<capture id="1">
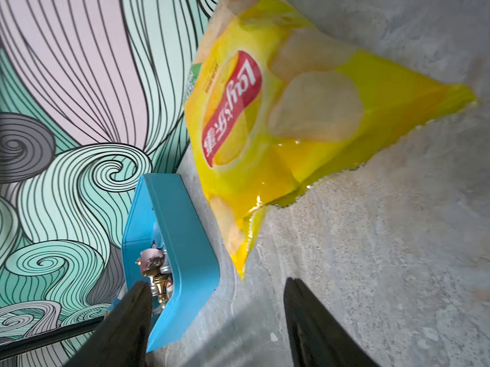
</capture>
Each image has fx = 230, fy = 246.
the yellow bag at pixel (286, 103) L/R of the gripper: Right
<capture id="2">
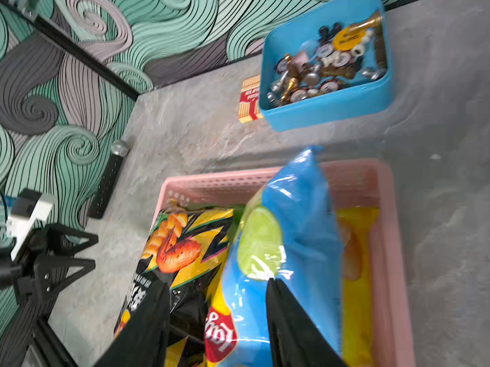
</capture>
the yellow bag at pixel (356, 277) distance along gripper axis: 9.1 cm
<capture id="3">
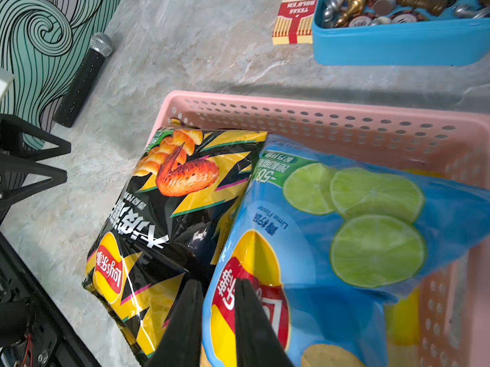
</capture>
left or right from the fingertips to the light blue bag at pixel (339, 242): Right
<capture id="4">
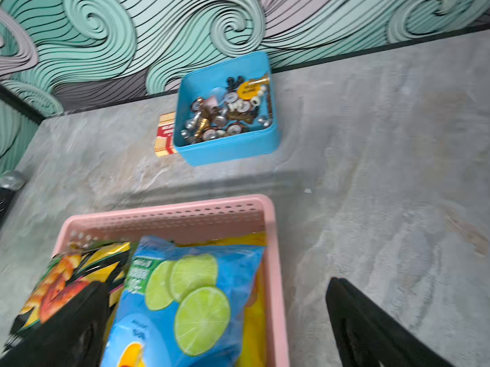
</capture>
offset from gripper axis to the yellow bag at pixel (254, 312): Right by 4.3 cm, down by 15.6 cm
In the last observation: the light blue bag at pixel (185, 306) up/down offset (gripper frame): Down by 9.9 cm
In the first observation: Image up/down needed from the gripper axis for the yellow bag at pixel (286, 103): Up
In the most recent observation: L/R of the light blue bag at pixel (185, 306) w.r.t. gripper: Left
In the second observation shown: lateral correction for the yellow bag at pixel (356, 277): Right
